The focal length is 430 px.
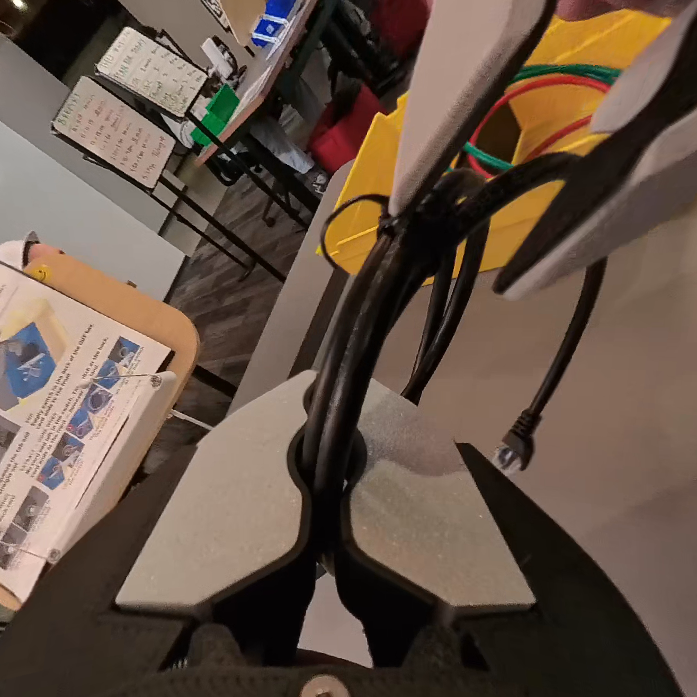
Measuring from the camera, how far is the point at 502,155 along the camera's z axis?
0.485 m

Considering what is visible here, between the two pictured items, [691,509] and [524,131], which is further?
[524,131]

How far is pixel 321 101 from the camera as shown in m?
3.049

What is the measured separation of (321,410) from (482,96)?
2.12 inches

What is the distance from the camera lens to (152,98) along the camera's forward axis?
1640 mm

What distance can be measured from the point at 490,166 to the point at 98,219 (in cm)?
482.7

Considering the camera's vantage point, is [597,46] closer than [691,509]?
No

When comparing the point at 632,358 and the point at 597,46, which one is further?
the point at 597,46

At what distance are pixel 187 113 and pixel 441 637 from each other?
1.978 meters

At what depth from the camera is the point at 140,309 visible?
1.511ft

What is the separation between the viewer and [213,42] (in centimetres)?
264.8

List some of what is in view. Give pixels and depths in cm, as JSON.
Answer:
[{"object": "grey tabletop", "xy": [645, 505], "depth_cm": 24.3}]

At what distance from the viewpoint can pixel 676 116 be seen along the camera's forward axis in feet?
0.213

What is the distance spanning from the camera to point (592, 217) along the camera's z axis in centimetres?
6.9

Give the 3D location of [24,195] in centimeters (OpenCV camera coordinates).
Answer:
(-293.9, -133.9, 394.3)

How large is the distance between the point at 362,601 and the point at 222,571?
2.4cm

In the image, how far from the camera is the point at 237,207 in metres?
4.630

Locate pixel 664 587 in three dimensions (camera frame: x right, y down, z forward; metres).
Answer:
(0.165, 0.127, 0.216)
